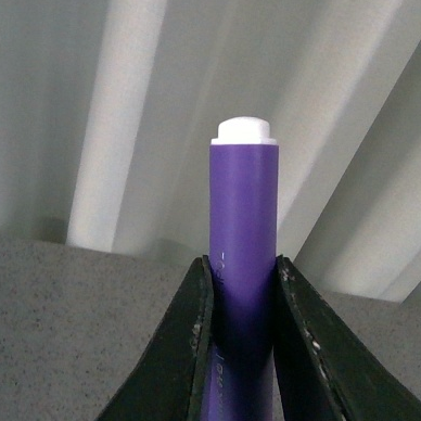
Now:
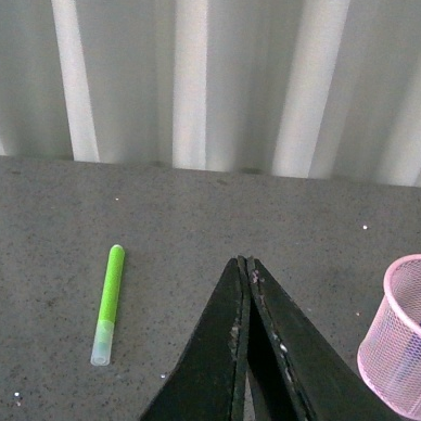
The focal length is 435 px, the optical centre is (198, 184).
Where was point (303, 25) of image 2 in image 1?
[101, 36]
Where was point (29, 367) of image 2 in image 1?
out of view
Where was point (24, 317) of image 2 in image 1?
out of view
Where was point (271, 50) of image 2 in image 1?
[60, 65]
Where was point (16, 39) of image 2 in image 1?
out of view
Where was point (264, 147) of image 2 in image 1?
[55, 200]
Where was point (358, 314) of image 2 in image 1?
out of view
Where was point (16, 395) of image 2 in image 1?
out of view
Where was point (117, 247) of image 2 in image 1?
out of view
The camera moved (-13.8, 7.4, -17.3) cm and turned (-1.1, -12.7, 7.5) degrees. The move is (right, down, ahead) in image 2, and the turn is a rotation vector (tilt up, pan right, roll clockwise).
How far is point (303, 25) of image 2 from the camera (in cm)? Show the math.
Match in image 1: (101, 36)
Lens distortion: small
Corrected for the turn = (101, 36) rotated by (1.1, 12.7, -7.5) degrees = (180, 38)
Parallax in x = 180 - 303 = -123 px
Pixels from centre = 180 - 198 = -18 px
Depth = (focal length * move right - pixels from centre * move ahead) / parallax = (435 * (-13.8) - (-18) * (-17.3)) / (-123) = (-6003 - 311.4) / (-123) = -6314.4 / (-123) = 51.3 cm
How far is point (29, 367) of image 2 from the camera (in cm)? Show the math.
Match in image 1: out of view, so can't triangulate
Estimated depth: about 35.3 cm
